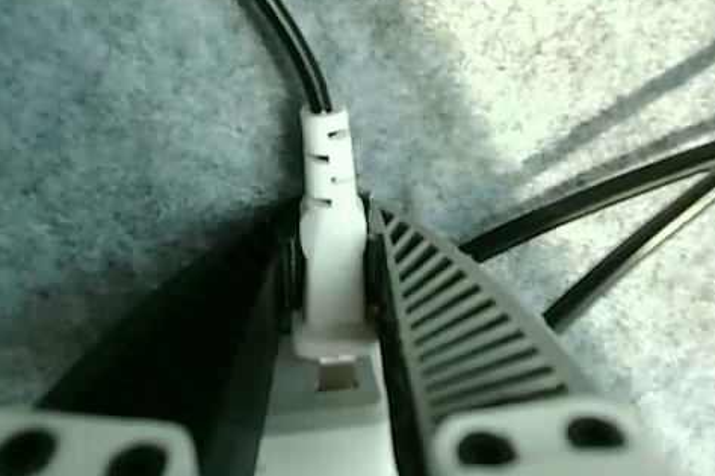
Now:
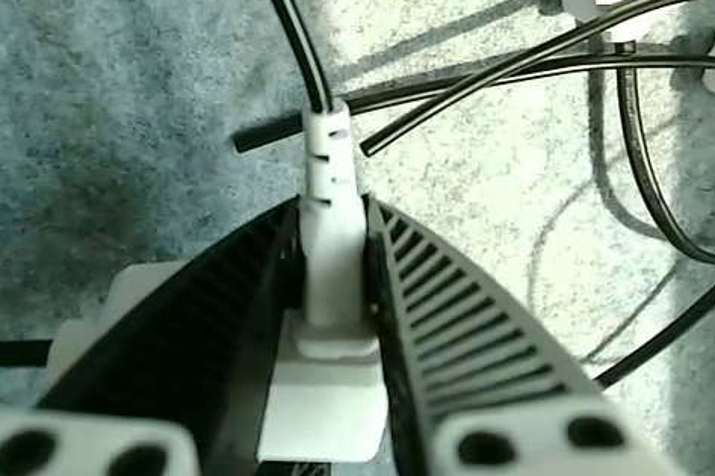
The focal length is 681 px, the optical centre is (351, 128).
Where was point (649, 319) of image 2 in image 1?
out of view
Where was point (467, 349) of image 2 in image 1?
on the gripper
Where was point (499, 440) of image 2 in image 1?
on the gripper
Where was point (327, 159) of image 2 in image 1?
moved
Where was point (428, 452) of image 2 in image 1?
on the gripper
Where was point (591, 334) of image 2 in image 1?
out of view
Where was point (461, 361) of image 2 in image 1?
on the gripper
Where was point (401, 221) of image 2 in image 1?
on the gripper
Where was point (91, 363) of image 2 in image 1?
on the gripper
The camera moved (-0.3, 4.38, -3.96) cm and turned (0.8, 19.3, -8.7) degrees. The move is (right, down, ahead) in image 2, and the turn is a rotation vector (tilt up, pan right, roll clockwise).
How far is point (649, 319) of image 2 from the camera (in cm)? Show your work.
Same point in image 1: out of view, so can't triangulate
Estimated depth ~ 27.3 cm
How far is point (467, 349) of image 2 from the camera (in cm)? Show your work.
Same point in image 1: it moves with the camera, so can't triangulate
Estimated depth ~ 8.8 cm
